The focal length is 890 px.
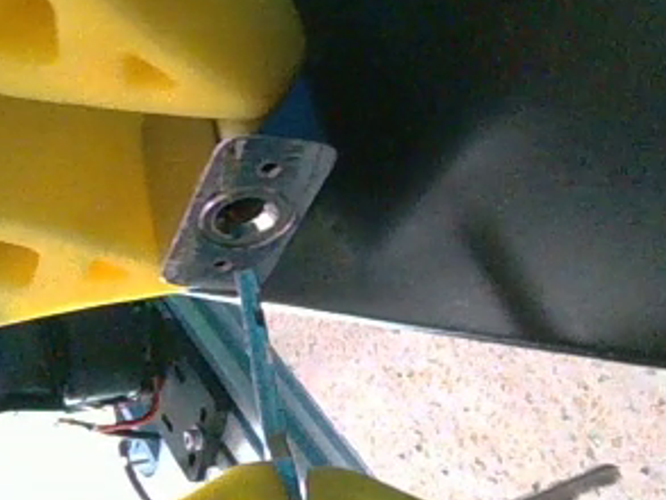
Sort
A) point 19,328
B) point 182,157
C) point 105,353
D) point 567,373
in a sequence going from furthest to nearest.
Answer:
point 105,353, point 19,328, point 567,373, point 182,157

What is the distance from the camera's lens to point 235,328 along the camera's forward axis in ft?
1.688

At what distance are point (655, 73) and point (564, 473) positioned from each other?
0.266m

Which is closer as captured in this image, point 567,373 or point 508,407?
point 567,373

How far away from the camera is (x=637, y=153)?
82 millimetres

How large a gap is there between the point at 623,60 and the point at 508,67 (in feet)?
0.045

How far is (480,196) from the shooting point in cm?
9.8

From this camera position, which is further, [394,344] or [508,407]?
[394,344]

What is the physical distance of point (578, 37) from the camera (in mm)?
85

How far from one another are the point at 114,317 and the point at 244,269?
1.493ft

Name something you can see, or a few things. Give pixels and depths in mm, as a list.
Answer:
- keyhole (248, 214): 109 mm

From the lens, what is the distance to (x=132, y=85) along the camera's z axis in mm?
94

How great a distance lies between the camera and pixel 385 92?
0.351ft

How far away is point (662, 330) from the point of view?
0.272 ft

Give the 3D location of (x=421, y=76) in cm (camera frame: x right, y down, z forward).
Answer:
(1.0, -2.0, 10.2)

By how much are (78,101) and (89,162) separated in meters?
0.029

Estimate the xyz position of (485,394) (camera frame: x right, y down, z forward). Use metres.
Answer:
(0.058, 0.055, 0.350)

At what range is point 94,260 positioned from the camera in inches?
4.66
